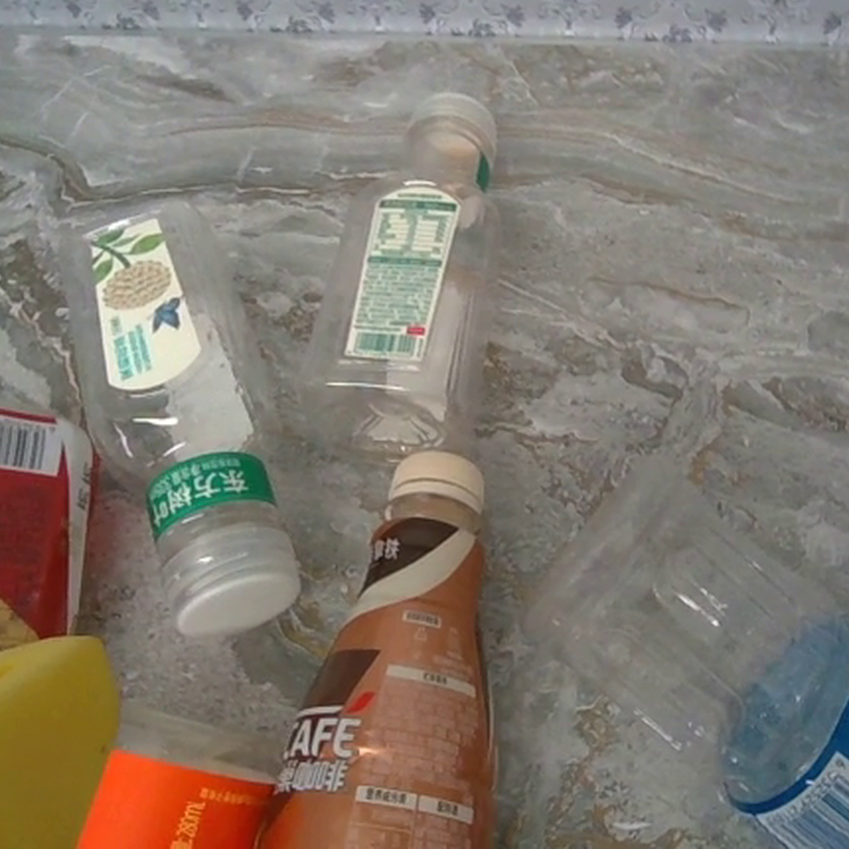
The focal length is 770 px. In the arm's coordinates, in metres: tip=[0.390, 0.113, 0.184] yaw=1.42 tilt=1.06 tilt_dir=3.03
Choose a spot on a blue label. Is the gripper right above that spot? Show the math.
Blue label: pixel (844, 804)
Going straight down, the gripper lands at: (534, 814)
Error right in the image: about 0.072 m
Error up in the image: about -0.005 m
Image right, in the arm's axes = (cos(yaw), sin(yaw)) = (cos(1.42), sin(1.42)) = (0.150, 0.989)
Image up, in the arm's axes = (-sin(yaw), cos(yaw)) = (-0.989, 0.150)
Move = error right * image right + error up * image up = 0.072 * (0.150, 0.989) + (-0.005) * (-0.989, 0.150) = (0.016, 0.070) m
Target = tip + move = (0.390, 0.113) + (0.016, 0.070) = (0.406, 0.183) m
Length of the move = sqrt(0.016^2 + 0.070^2) = 0.072 m
Lined up (within 0.02 m)? 0.072 >= 0.02, so no
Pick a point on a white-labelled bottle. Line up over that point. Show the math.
White-labelled bottle: pixel (172, 374)
Going straight down, the gripper lands at: (534, 814)
Error right in the image: about -0.112 m
Error up in the image: about 0.123 m
Image right, in the arm's axes = (cos(yaw), sin(yaw)) = (cos(1.42), sin(1.42)) = (0.150, 0.989)
Image up, in the arm's axes = (-sin(yaw), cos(yaw)) = (-0.989, 0.150)
Move = error right * image right + error up * image up = -0.112 * (0.150, 0.989) + 0.123 * (-0.989, 0.150) = (-0.138, -0.092) m
Target = tip + move = (0.390, 0.113) + (-0.138, -0.092) = (0.252, 0.021) m
Length of the move = sqrt((-0.138)^2 + (-0.092)^2) = 0.166 m
Lined up before moving (within 0.02 m)? 0.166 >= 0.02, so no
